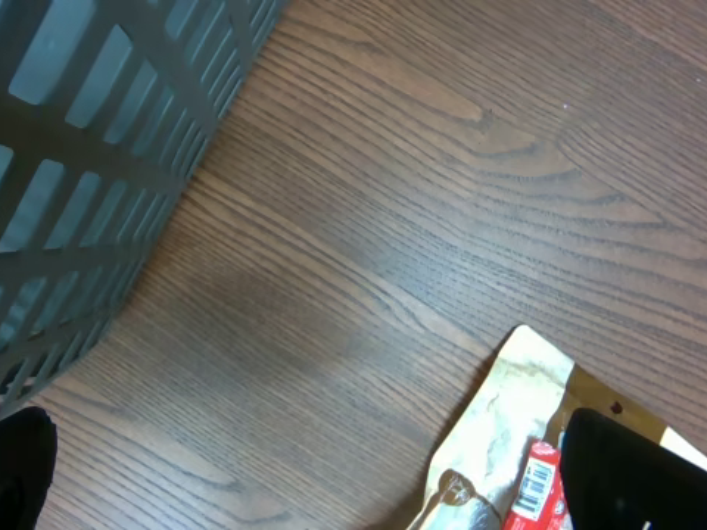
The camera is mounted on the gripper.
<question>fingers to the red packet at (539, 490) how far
[millimeters]</question>
<answer>252 millimeters</answer>
